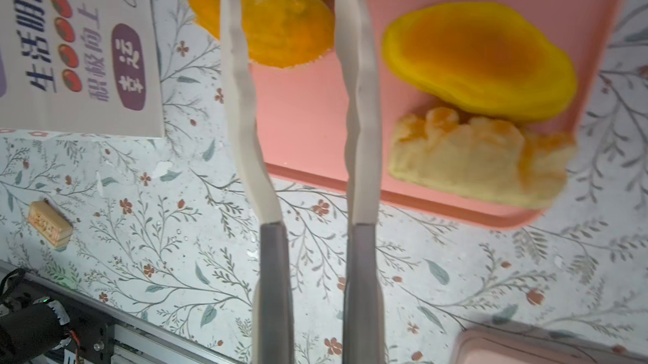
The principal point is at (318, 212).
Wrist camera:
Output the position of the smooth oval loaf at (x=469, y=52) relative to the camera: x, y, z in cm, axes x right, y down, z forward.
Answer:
(9.6, -9.5, 18.0)
